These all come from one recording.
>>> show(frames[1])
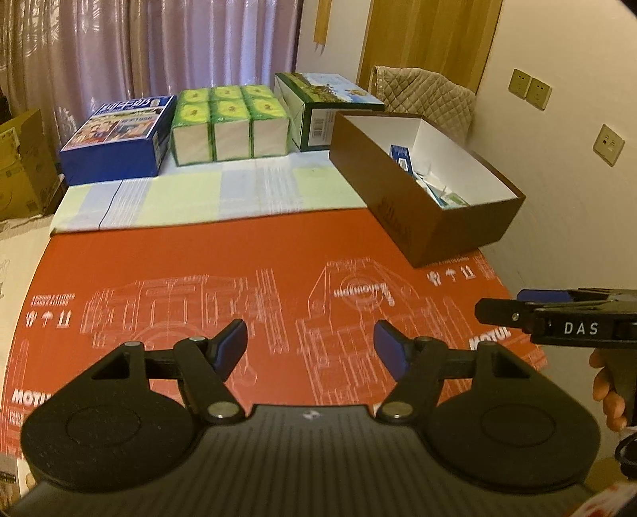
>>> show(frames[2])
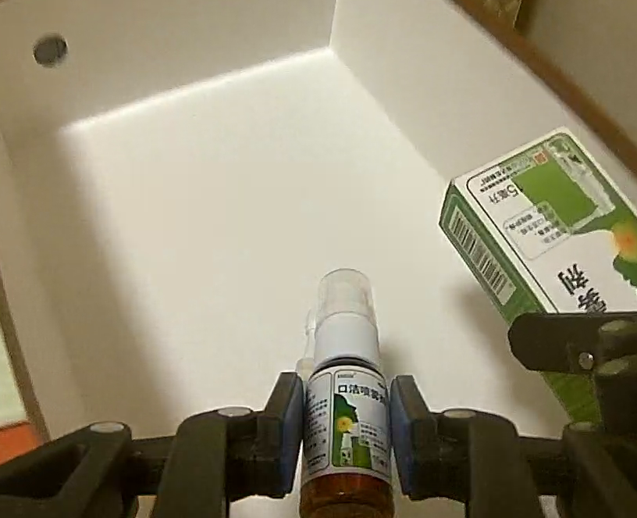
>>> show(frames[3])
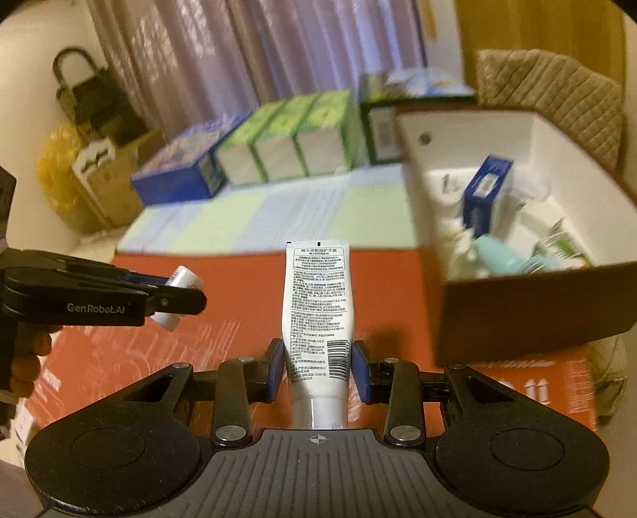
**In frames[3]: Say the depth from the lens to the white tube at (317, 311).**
Around 158 mm.

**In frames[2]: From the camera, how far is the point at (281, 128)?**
Its depth is about 364 mm.

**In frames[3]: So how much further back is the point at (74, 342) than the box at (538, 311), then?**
My estimate is 213 mm.

